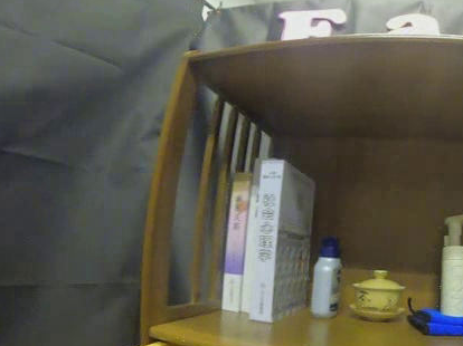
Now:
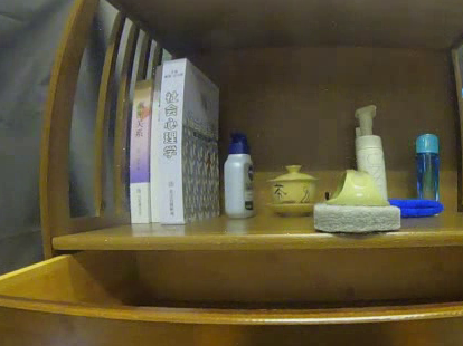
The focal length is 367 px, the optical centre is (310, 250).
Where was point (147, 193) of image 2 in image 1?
[239, 285]
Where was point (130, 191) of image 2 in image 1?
[224, 280]
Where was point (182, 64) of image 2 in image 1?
[280, 164]
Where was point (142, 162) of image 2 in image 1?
[237, 255]
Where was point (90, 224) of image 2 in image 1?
[184, 312]
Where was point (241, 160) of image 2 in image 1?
[330, 264]
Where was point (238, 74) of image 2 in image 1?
[336, 165]
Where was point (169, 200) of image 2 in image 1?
[259, 299]
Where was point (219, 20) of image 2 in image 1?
[318, 113]
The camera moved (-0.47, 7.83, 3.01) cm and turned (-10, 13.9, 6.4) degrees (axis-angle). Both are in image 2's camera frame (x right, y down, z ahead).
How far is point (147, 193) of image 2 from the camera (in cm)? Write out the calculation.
Match in image 1: (239, 285)
Lens distortion: too large to triangulate
Depth by eye ≈ 46.1 cm
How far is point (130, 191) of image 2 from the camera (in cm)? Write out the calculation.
Match in image 1: (224, 280)
Lens distortion: too large to triangulate
Depth by eye ≈ 46.0 cm
